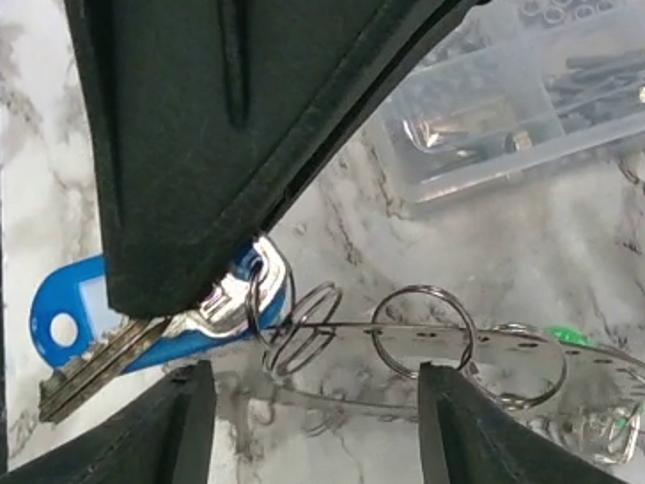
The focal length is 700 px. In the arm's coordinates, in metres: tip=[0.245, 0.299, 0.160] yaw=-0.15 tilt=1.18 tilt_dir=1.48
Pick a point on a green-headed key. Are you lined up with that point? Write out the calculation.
Green-headed key: pixel (566, 337)
Spot straight below the gripper: (378, 446)
Error right in the picture ≈ 0.078 m
Error up in the picture ≈ 0.041 m
Picture right, in the arm's axes = (cos(yaw), sin(yaw)) = (cos(-0.15), sin(-0.15)) = (0.989, -0.149)
Picture up, in the arm's axes = (-sin(yaw), cos(yaw)) = (0.149, 0.989)
Move = error right × picture right + error up × picture up = 0.078 × (0.989, -0.149) + 0.041 × (0.149, 0.989) = (0.083, 0.029) m
New position = tip + move = (0.245, 0.299) + (0.083, 0.029) = (0.328, 0.328) m
Length of the move = √(0.083² + 0.029²) = 0.088 m
Lined up (within 0.02 m)? 0.088 ≥ 0.02, so no
